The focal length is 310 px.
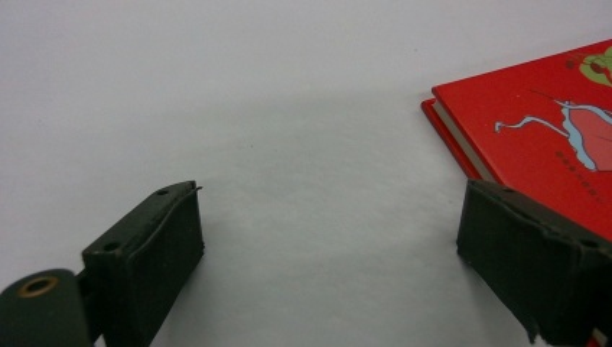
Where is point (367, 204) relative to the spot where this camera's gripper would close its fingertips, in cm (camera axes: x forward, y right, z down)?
(-0.7, 1.1, 0.3)

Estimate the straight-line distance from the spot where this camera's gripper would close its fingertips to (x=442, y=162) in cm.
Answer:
4.2

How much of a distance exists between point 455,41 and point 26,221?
187 mm

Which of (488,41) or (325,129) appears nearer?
(325,129)

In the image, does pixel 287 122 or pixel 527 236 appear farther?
pixel 287 122

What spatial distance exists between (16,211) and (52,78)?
0.210 feet

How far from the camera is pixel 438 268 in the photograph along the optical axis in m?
0.10

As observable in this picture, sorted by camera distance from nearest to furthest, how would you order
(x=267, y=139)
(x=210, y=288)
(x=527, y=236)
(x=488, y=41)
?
(x=527, y=236)
(x=210, y=288)
(x=267, y=139)
(x=488, y=41)

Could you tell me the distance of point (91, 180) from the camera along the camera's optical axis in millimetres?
112

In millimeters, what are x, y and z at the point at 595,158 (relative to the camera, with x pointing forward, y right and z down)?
(101, 94, -5)

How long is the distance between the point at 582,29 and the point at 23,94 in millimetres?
258

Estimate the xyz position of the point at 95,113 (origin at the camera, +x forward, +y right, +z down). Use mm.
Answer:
(127, -86, -25)

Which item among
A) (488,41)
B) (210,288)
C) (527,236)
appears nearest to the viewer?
(527,236)

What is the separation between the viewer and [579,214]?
91 mm

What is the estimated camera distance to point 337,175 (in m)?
0.11

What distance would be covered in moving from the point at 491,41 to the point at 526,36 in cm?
1.8

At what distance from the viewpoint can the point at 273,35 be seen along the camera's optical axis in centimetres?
14.9

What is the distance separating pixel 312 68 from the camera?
0.14 meters

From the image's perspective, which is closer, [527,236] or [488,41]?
[527,236]

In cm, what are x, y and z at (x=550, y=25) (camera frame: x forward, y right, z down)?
(15.3, 12.1, -7.3)

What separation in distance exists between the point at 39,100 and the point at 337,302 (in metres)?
0.14

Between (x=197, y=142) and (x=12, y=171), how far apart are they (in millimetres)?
67

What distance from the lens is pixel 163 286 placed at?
0.224 ft

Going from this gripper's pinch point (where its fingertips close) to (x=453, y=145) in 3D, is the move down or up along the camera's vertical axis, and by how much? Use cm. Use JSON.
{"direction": "up", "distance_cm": 1.8}

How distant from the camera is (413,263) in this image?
9.7 cm

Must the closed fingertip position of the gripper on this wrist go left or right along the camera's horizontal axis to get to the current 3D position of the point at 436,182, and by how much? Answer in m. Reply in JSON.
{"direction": "right", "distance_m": 0.036}

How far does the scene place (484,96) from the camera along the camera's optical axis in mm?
114
